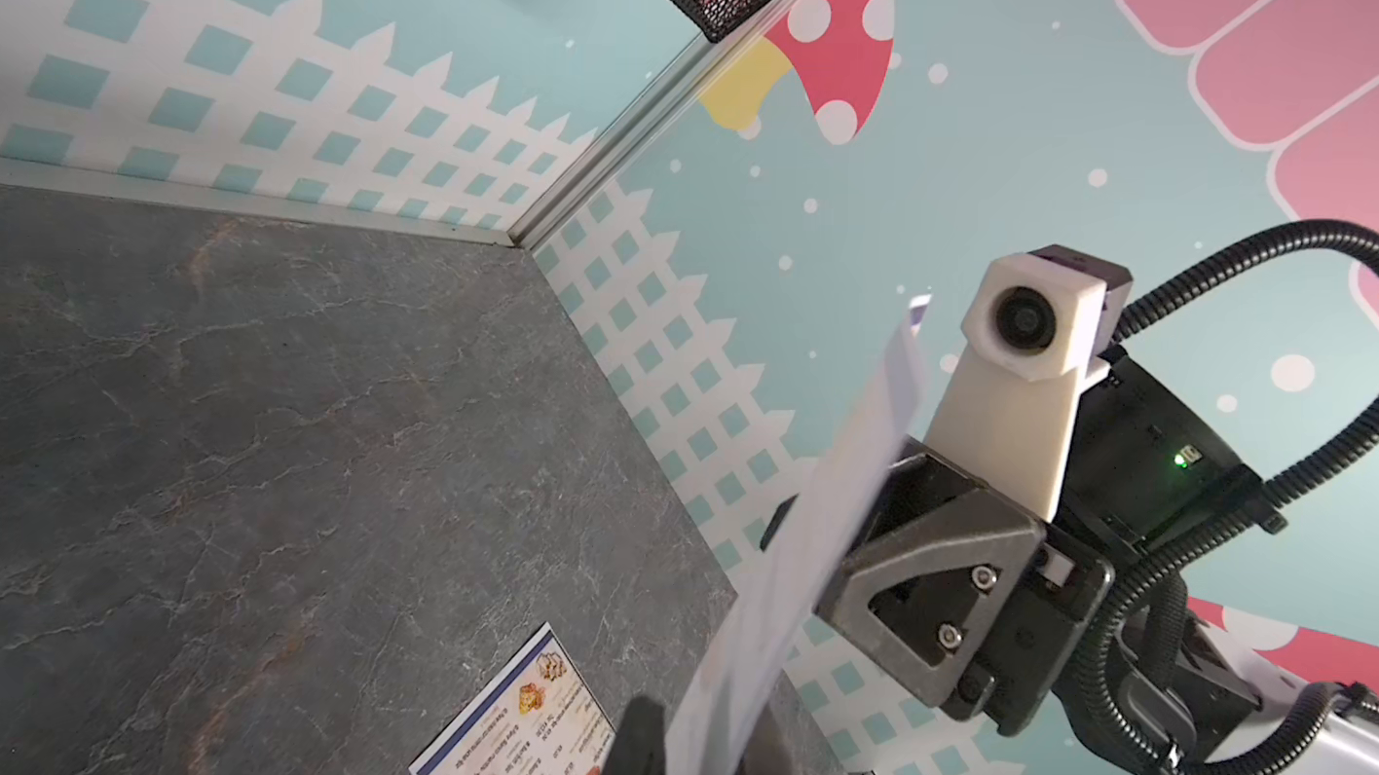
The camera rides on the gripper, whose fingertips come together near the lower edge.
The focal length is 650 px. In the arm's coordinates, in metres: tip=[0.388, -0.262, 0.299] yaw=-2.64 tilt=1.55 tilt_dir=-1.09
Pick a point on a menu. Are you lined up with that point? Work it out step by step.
Menu: pixel (505, 774)
Where the gripper would land, going straight down: below the picture
Offset right in the picture ≈ 0.151 m
Offset up in the picture ≈ 0.175 m
Picture right, in the arm's axes = (cos(yaw), sin(yaw)) = (cos(-2.64), sin(-2.64)) = (-0.877, -0.481)
Picture up, in the arm's axes = (-sin(yaw), cos(yaw)) = (0.481, -0.877)
Move = offset right * picture right + offset up * picture up = 0.151 * (-0.877, -0.481) + 0.175 * (0.481, -0.877) = (-0.048, -0.226) m
New position = tip + move = (0.388, -0.262) + (-0.048, -0.226) = (0.340, -0.488) m
Distance to move = sqrt((-0.048)^2 + (-0.226)^2) = 0.231 m
Lined up (within 0.02 m)? 0.231 >= 0.02, so no
